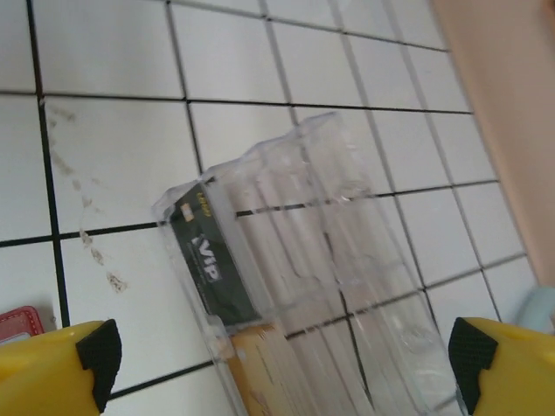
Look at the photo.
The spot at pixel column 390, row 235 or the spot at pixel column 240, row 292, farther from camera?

the spot at pixel column 390, row 235

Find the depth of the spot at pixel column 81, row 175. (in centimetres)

22.8 centimetres

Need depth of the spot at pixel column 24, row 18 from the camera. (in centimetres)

24.1 centimetres

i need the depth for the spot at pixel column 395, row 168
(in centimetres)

37.1 centimetres

